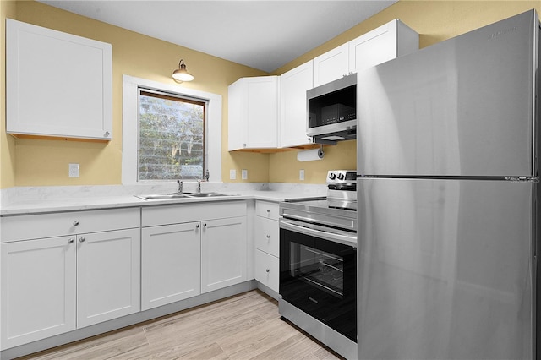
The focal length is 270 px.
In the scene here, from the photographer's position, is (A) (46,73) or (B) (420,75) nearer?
(B) (420,75)

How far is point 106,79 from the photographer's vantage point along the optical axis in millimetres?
2254

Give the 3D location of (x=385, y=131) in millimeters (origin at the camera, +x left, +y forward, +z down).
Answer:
(-596, 1406, -251)

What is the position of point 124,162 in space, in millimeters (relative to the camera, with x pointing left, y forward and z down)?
(1405, 2621, -167)

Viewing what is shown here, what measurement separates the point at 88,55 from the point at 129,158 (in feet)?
3.03

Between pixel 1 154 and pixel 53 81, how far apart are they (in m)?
0.63

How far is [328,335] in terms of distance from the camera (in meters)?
1.80

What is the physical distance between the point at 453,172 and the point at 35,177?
9.44 ft

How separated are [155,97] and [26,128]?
1.17 metres

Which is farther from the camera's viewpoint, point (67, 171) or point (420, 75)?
point (67, 171)

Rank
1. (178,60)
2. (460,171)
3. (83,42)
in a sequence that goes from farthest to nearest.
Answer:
1. (178,60)
2. (83,42)
3. (460,171)

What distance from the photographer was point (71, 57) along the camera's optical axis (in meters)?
2.10

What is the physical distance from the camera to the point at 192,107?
123 inches

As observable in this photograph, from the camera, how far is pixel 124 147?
8.59ft

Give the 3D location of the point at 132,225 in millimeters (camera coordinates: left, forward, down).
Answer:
(1037, 2041, 339)

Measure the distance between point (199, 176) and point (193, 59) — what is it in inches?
51.4

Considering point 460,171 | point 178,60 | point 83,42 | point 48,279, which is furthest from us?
point 178,60

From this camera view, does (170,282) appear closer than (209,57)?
Yes

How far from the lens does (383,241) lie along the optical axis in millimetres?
1403

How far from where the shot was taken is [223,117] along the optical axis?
10.7 ft

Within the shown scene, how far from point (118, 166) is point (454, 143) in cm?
265

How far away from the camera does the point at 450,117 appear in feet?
3.85

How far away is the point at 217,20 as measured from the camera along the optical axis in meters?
2.48
